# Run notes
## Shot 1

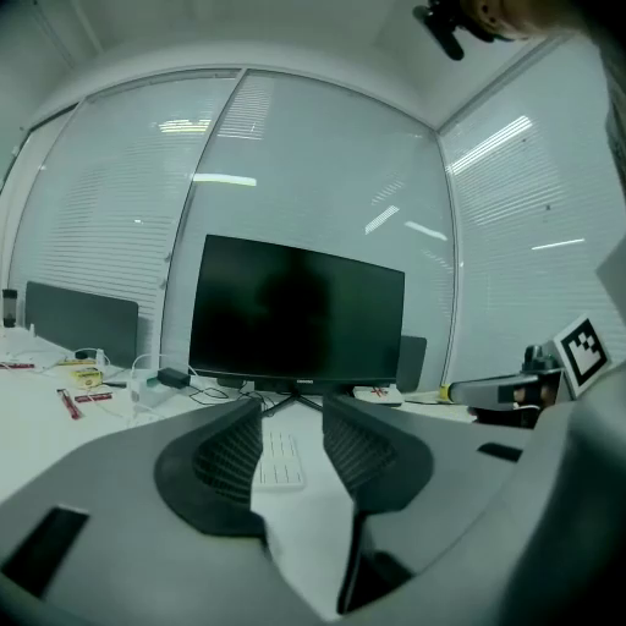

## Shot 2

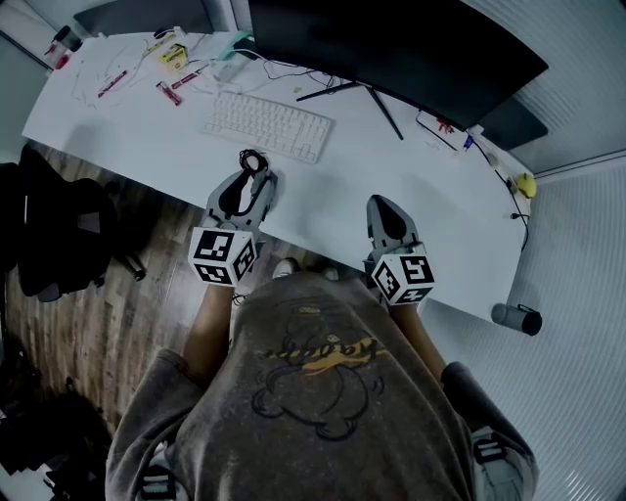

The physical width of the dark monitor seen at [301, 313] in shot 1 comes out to 14 in.
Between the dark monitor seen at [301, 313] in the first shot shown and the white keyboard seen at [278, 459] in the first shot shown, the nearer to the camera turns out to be the white keyboard.
